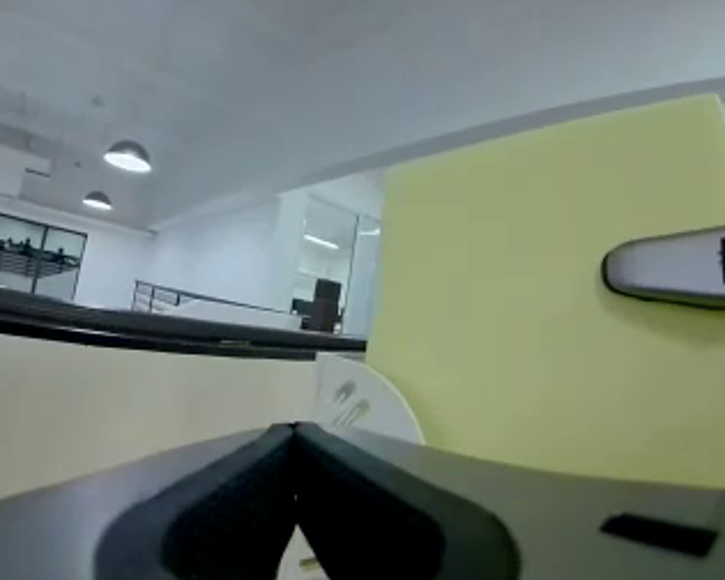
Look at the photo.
Is the spot at (x=376, y=21) farther from the camera than the spot at (x=120, y=265), or is it the other way around?
A) the spot at (x=120, y=265) B) the spot at (x=376, y=21)
=> A
Does the spot at (x=286, y=10) lie farther from the camera than the spot at (x=51, y=153)?
A) No B) Yes
=> A
Quick one: depth of the spot at (x=203, y=31)?
A) 7.32 metres B) 2.52 metres C) 12.47 metres D) 4.29 metres
=> B
